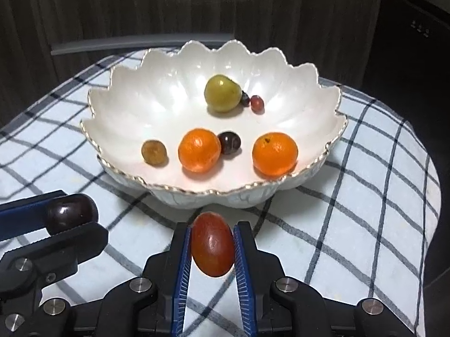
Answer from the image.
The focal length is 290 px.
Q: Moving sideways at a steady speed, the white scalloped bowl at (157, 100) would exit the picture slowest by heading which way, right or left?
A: Right.
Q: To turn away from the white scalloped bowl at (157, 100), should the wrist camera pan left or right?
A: Right.
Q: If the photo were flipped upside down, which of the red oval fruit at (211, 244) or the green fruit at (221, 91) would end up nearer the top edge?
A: The red oval fruit.
